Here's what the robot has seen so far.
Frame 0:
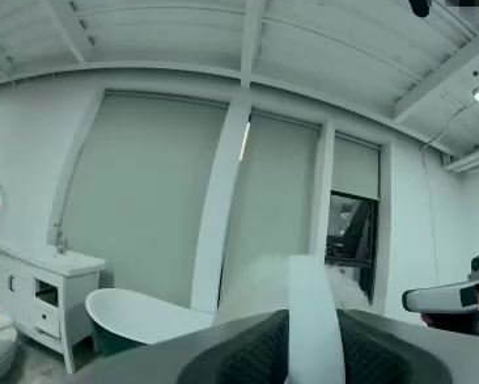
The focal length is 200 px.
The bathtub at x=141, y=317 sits 4.5 feet from the camera.
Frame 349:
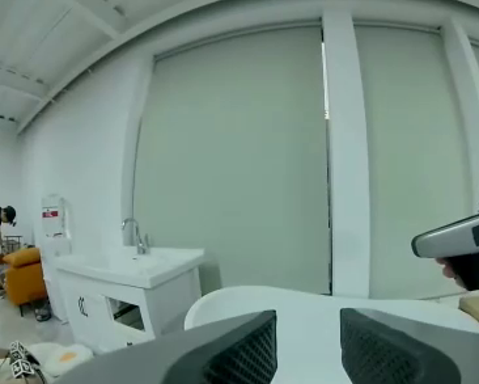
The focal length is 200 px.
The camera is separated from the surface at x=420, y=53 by 3.0 feet.
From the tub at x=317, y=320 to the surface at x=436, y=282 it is 2.8 feet.
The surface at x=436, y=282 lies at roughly 2.5 feet from the camera.
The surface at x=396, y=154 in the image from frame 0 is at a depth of 5.9 feet.
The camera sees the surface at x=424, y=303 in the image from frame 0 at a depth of 0.4 feet.
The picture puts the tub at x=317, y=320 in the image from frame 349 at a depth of 2.8 feet.
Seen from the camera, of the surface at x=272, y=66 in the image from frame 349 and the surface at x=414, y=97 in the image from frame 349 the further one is the surface at x=272, y=66 in the image from frame 349.
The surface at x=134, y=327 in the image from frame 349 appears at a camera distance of 2.8 feet.
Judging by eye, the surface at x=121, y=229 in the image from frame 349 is 4.8 feet from the camera.
